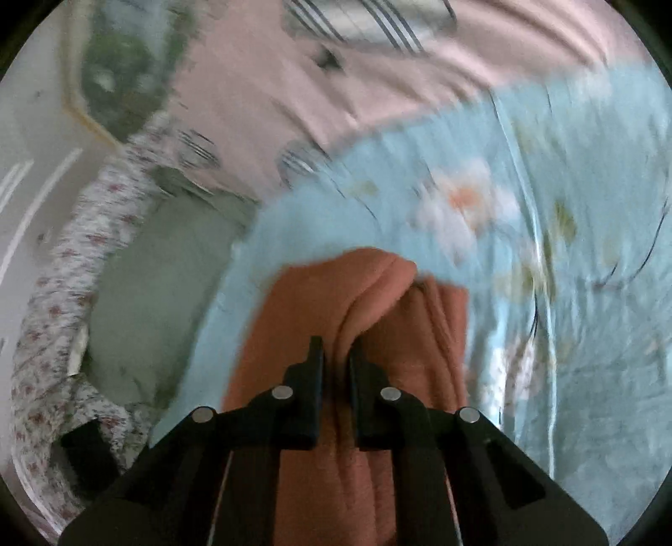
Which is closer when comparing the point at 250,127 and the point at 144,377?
the point at 250,127

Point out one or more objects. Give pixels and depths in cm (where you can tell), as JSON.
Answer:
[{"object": "orange cloth", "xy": [370, 303]}, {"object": "blue sheet", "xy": [566, 294]}, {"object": "green pillow", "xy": [159, 294], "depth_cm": 48.9}, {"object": "pink quilt", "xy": [294, 75], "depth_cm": 28.6}, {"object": "flowered fabric", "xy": [54, 303]}]

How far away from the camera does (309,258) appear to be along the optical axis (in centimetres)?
34.7

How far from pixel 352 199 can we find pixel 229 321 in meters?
0.314

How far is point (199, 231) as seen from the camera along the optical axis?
56.3 cm

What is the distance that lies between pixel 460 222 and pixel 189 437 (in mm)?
237

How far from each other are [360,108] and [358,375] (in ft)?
1.183

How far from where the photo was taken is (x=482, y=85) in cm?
21.3

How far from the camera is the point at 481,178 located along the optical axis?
0.206m

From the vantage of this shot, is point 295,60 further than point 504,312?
Yes

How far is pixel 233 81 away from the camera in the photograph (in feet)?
1.040

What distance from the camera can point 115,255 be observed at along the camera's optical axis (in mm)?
489

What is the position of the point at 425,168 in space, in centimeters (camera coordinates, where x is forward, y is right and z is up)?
(25.9, 10.4, 12.2)

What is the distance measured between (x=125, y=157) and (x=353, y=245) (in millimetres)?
793

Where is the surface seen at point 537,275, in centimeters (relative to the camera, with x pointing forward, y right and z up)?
(14.5, 14.9, 0.1)

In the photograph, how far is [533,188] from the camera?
162 millimetres

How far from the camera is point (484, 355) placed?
152 mm

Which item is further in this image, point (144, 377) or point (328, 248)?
point (144, 377)
